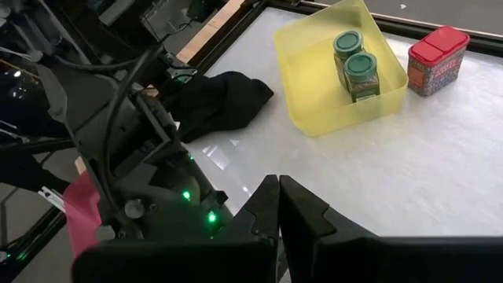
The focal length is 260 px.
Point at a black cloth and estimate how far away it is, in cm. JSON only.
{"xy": [221, 101], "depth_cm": 53.6}
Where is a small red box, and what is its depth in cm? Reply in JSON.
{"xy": [437, 53], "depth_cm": 35.2}
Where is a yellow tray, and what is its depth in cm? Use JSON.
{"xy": [322, 87], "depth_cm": 50.8}
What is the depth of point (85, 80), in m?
0.236
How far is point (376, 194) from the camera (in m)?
0.377
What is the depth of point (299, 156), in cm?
46.1
